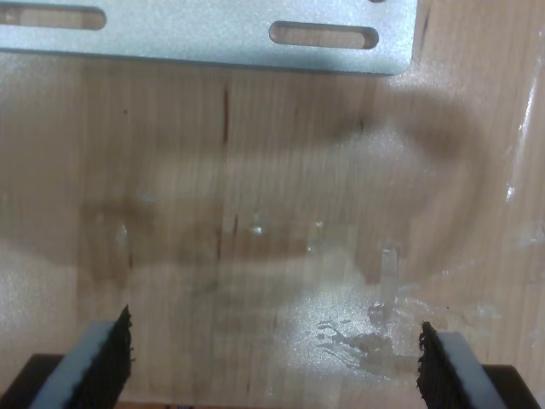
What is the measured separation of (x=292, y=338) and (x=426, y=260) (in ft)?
0.170

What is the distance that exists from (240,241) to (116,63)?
65 mm

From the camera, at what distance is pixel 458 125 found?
16.2 centimetres

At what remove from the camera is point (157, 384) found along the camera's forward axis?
177 mm

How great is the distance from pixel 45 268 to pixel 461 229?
0.134 metres

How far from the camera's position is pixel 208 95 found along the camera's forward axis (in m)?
0.156

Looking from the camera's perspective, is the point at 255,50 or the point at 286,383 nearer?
the point at 255,50

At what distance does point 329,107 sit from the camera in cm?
15.8

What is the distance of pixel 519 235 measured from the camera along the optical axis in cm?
17.2

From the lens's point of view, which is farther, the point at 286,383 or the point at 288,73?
the point at 286,383

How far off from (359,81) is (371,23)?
0.017 m

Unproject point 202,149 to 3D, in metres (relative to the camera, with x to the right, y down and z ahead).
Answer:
(-0.024, -0.016, 0.160)

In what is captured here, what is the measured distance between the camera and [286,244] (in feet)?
0.551

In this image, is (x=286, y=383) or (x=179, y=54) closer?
(x=179, y=54)

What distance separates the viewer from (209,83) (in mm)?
155

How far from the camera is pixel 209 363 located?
0.577 feet

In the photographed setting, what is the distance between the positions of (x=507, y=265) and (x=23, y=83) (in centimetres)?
16.2

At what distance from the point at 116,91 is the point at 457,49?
103 mm

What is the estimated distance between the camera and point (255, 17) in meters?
0.148

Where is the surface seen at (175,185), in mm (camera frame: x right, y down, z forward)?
(-32, -5, 162)

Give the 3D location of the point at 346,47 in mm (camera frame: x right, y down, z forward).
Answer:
(20, -46, 153)
